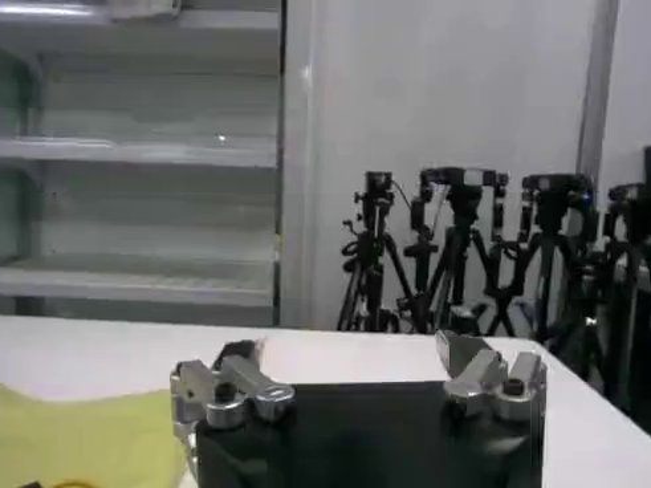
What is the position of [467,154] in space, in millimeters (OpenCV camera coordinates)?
(549, -345, 1681)

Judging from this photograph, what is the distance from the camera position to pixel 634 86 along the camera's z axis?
1609 mm

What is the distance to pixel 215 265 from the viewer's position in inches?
56.71

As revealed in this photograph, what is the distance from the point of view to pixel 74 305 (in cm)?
153.4

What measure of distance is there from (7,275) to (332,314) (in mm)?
1047

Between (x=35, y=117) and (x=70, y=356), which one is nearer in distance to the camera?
(x=70, y=356)

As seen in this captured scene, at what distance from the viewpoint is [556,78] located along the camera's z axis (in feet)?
5.353

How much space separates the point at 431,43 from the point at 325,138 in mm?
528

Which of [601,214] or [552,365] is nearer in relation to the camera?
[552,365]

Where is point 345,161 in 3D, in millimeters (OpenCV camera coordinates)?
(77, -315, 1684)

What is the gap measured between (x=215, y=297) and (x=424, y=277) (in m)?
0.584

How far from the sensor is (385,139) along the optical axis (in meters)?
1.677

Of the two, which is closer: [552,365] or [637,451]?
[637,451]

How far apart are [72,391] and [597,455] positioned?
533mm

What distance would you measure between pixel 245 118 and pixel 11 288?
0.857 metres

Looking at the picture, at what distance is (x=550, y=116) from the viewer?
1652 millimetres

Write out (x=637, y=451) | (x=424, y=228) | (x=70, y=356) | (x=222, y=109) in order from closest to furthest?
(x=637, y=451) → (x=70, y=356) → (x=424, y=228) → (x=222, y=109)

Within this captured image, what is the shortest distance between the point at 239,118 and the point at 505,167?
1020mm

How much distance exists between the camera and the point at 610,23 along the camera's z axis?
1.583m

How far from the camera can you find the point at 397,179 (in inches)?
66.66

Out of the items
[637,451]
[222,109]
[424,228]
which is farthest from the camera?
[222,109]

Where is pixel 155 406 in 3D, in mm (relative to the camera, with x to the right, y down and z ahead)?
(-174, 167, 454)

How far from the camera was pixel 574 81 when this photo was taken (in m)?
1.629
